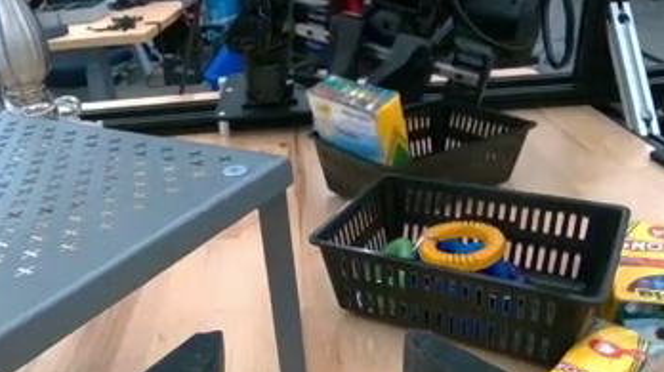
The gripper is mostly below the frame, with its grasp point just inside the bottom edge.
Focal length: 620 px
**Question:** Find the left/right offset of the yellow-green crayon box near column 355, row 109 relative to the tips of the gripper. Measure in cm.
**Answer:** 6.2 centimetres right

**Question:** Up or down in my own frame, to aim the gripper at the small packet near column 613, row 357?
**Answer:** down

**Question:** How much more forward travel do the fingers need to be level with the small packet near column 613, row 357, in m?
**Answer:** 0.160 metres

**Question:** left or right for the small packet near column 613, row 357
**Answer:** right

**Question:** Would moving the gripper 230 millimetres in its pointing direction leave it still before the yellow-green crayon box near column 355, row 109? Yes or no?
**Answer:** yes

